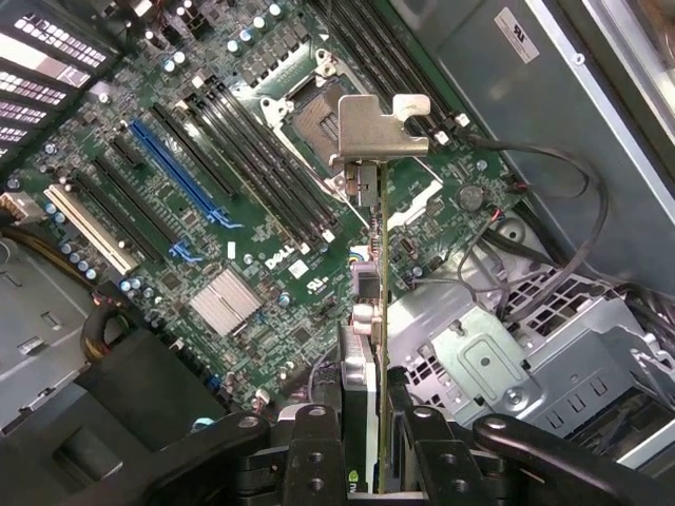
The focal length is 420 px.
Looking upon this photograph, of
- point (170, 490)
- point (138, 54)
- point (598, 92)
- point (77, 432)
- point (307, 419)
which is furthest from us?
point (138, 54)

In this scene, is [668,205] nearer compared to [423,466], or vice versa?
[423,466]

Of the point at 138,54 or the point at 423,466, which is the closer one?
the point at 423,466

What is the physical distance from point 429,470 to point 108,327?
30.3 cm

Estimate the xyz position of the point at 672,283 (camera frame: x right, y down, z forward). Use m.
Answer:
(0.209, 0.015, 0.255)

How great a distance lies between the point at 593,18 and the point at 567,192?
12.9cm

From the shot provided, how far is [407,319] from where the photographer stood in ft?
1.221

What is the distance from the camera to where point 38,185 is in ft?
1.068

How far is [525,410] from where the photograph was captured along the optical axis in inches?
11.39

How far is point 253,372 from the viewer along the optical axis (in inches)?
14.19

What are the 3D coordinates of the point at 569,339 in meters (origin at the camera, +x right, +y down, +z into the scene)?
(0.160, 0.056, 0.283)

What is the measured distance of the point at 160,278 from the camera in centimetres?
34.3

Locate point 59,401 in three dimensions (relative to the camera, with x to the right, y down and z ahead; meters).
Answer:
(-0.154, 0.080, 0.229)

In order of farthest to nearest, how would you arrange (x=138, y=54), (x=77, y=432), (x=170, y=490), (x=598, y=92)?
(x=138, y=54), (x=77, y=432), (x=598, y=92), (x=170, y=490)

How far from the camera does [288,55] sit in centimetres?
31.4

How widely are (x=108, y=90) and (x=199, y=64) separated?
0.074 metres

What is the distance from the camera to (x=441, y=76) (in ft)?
1.053

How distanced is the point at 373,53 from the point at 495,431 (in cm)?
29.5

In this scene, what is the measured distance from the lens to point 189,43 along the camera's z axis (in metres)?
0.312

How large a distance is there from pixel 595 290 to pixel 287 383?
0.825 ft

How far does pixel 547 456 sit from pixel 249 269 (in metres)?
0.283

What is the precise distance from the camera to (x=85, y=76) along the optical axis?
0.989 ft

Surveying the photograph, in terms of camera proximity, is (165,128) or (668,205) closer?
(668,205)
